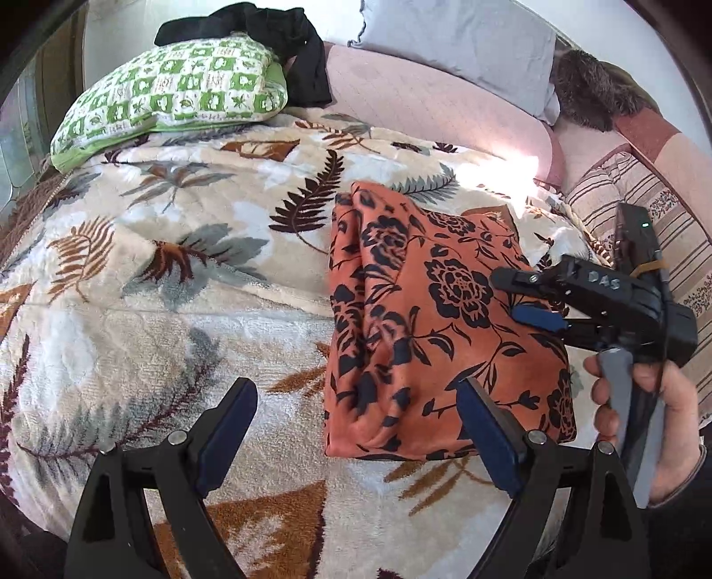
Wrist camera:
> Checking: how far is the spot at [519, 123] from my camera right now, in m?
Roughly 0.498m.
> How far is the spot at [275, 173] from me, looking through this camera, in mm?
It's about 332mm away.
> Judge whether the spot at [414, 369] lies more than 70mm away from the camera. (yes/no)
Yes.
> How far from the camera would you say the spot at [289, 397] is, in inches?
About 7.2in from the camera.
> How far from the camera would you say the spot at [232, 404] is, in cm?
About 8.6cm from the camera.
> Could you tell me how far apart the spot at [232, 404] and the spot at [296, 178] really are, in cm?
Around 32.7cm.
